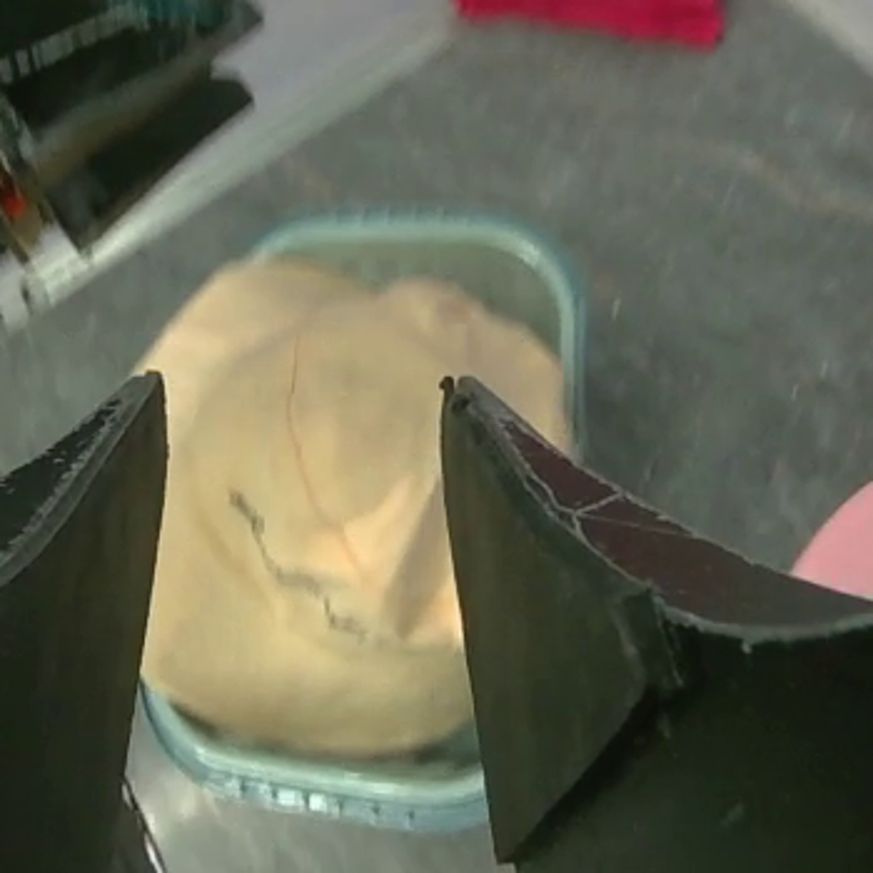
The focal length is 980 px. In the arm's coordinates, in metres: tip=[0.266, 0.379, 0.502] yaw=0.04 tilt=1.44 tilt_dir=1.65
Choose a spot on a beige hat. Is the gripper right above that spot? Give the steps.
Beige hat: pixel (305, 632)
Where the gripper would land: (501, 755)
Offset right in the picture: about -0.076 m
Offset up in the picture: about 0.038 m
Picture right, in the arm's axes = (cos(yaw), sin(yaw)) = (cos(0.04), sin(0.04)) = (0.999, 0.040)
Picture up, in the arm's axes = (-sin(yaw), cos(yaw)) = (-0.040, 0.999)
Move = offset right * picture right + offset up * picture up = -0.076 * (0.999, 0.040) + 0.038 * (-0.040, 0.999) = (-0.077, 0.035) m
Goal = tip + move = (0.266, 0.379) + (-0.077, 0.035) = (0.189, 0.414) m
Distance to move = sqrt((-0.077)^2 + 0.035^2) = 0.085 m
Lined up (within 0.02 m)? 0.085 >= 0.02, so no
